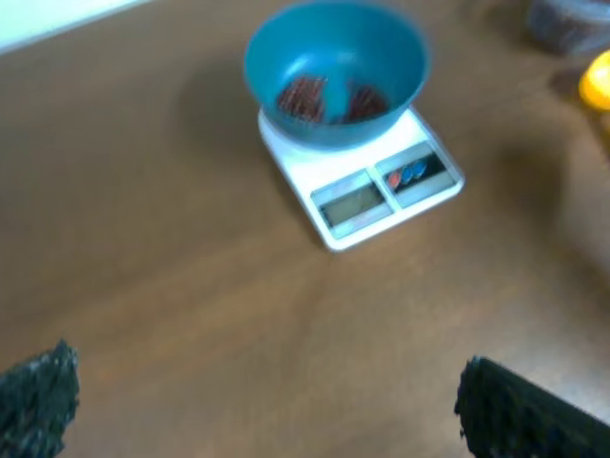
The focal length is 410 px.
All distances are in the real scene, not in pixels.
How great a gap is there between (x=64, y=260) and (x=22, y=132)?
0.192 meters

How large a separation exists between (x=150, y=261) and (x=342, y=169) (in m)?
0.212

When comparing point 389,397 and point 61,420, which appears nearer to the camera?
point 61,420

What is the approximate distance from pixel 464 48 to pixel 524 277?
1.000 ft

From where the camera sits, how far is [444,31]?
54.8 centimetres

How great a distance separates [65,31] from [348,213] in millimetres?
484

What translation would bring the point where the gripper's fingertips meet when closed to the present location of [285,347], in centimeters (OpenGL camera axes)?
(-1.0, -7.1, -26.9)

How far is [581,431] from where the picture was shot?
0.218ft

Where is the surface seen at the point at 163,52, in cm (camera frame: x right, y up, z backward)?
(-18.8, 23.3, -53.2)

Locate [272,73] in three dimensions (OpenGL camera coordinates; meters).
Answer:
(-0.035, 0.165, -0.436)

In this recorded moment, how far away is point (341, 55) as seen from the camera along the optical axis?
0.459m

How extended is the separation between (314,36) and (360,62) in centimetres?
5.8

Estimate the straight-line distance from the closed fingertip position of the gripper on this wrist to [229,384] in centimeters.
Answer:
27.9

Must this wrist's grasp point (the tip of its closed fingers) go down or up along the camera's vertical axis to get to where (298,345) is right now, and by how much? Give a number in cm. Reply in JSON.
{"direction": "down", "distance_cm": 6.9}

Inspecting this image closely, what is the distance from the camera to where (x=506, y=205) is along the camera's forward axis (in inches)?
16.94

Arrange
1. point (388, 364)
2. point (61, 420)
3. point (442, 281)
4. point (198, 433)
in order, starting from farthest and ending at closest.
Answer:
point (442, 281), point (388, 364), point (198, 433), point (61, 420)

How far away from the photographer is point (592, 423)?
0.225ft

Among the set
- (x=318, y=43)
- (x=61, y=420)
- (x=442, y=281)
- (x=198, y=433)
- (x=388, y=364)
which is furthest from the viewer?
(x=318, y=43)

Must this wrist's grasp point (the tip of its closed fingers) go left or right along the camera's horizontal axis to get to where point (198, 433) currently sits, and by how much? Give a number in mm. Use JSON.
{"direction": "left", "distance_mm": 79}

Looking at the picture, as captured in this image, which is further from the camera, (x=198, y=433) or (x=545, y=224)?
(x=545, y=224)

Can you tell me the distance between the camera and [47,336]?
0.364 meters

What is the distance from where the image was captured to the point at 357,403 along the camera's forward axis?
34.4 centimetres

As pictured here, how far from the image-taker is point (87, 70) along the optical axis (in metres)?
0.518

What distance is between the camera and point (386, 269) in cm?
39.8

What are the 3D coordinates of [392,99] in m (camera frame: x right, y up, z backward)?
(0.088, 0.131, -0.427)

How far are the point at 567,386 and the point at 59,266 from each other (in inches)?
18.64

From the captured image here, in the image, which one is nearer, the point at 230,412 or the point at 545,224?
the point at 230,412
